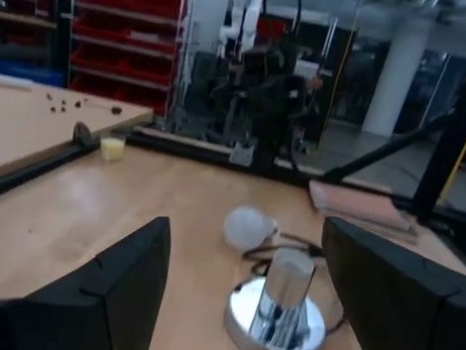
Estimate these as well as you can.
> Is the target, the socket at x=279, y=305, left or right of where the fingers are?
Right.
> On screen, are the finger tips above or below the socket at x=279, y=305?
Above.
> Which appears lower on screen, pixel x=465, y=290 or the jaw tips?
Pixel x=465, y=290.
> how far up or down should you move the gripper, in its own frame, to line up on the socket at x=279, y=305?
Down by 16.5 cm.
